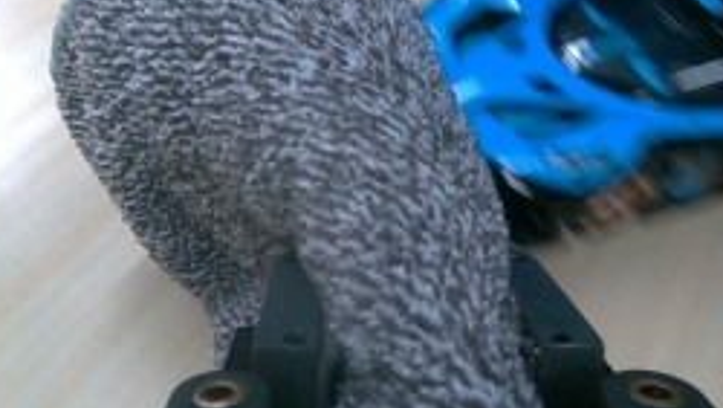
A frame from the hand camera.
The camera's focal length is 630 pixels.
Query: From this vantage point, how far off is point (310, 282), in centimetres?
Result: Looking through the camera, point (310, 282) is about 8.1 centimetres away.
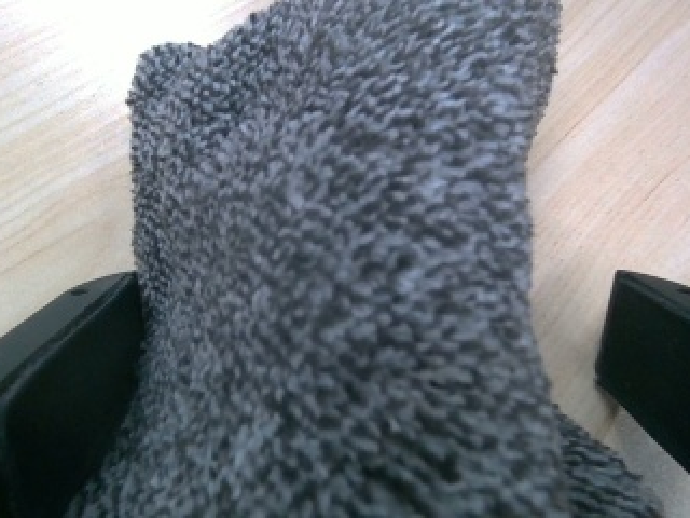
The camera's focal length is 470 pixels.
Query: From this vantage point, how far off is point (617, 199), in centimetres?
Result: Looking through the camera, point (617, 199) is about 12.2 centimetres away.
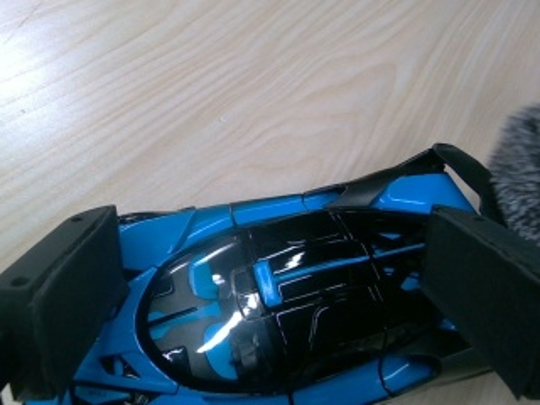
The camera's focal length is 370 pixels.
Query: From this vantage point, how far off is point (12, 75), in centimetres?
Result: Looking through the camera, point (12, 75) is about 16.3 centimetres away.
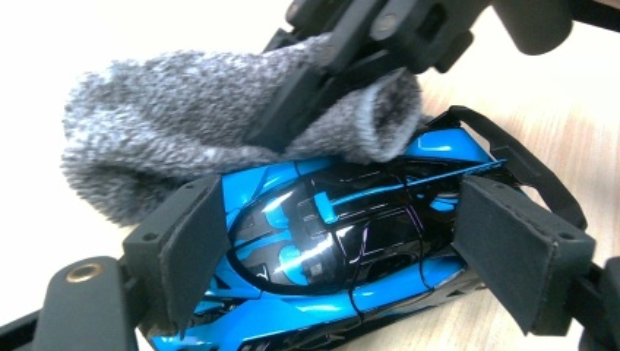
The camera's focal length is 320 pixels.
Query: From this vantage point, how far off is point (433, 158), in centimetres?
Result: Looking through the camera, point (433, 158) is about 12.7 centimetres away.
